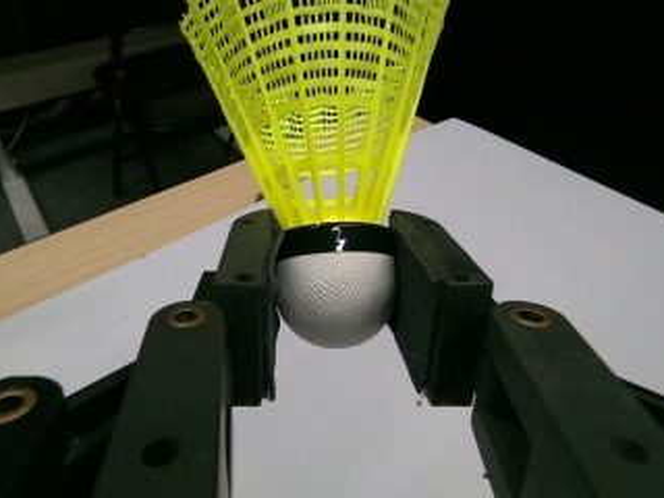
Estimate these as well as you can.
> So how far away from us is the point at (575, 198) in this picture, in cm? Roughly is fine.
45cm
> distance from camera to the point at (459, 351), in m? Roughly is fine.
0.07m
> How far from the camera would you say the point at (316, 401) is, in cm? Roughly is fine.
27cm
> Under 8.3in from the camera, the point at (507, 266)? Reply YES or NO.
NO
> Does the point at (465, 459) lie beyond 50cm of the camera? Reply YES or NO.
NO
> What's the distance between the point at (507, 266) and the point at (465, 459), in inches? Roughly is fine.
7in
